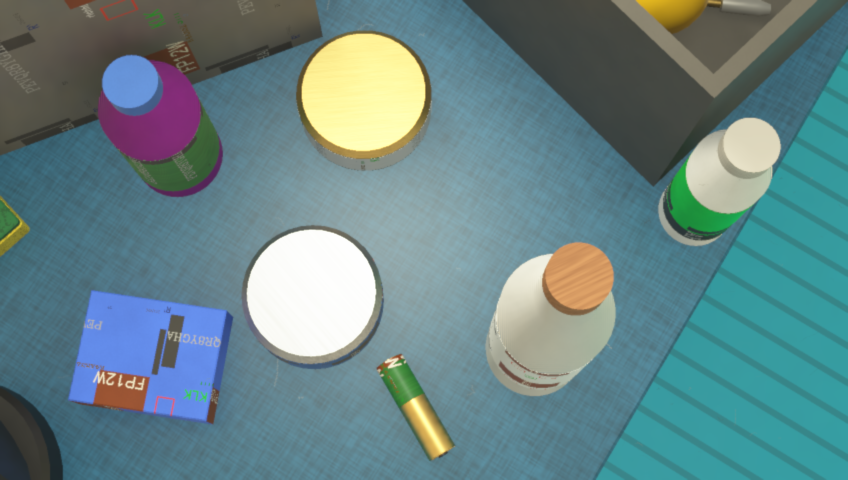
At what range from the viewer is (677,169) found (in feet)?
2.597

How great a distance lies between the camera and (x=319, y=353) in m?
0.730

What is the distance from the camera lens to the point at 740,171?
64.7 cm

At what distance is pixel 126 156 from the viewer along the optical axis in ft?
2.341

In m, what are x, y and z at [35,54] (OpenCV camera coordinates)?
(-0.215, -0.103, 0.682)

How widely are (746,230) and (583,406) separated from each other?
2.885ft

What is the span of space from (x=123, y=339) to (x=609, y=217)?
311mm

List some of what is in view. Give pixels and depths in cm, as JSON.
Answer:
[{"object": "bottle", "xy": [551, 319], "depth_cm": 57.8}]

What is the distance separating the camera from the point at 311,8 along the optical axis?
0.763 metres

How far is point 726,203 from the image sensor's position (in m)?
0.682

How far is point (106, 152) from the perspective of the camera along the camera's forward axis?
0.794 m

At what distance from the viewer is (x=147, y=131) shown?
683mm

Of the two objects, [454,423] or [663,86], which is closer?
[663,86]

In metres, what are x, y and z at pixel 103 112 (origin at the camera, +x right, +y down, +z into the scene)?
(-0.180, -0.072, 0.691)

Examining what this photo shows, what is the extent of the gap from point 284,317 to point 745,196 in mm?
276

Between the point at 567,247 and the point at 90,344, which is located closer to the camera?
the point at 567,247

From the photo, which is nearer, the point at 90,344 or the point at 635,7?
the point at 635,7

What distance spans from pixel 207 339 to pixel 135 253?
84 mm
